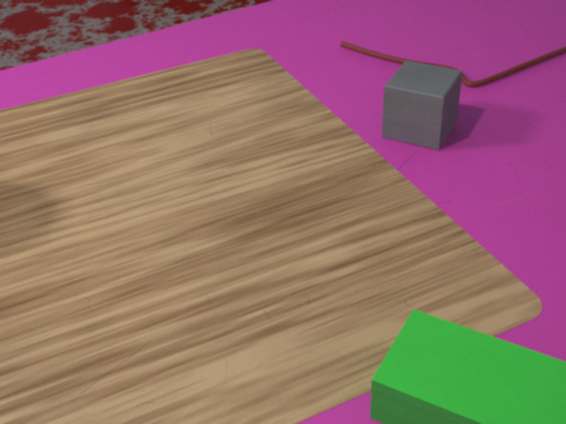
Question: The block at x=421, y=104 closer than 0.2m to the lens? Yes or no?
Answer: no

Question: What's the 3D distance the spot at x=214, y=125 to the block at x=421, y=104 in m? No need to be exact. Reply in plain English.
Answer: Best guess: 0.15m.

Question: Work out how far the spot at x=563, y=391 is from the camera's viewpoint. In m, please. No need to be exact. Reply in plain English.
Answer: That's 0.30m.

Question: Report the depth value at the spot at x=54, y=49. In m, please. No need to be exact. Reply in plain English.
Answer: It's about 2.54m away.

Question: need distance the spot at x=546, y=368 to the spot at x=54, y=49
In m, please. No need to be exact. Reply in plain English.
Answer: My estimate is 2.49m.

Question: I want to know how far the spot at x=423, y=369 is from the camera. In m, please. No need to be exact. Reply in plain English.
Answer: About 0.31m.

